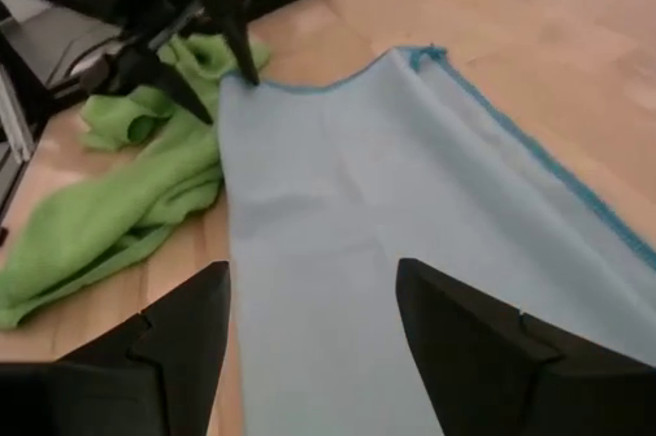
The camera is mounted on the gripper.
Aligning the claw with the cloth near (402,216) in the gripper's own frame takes 67 mm right and 40 mm down.
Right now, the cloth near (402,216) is 159 mm from the gripper tips.
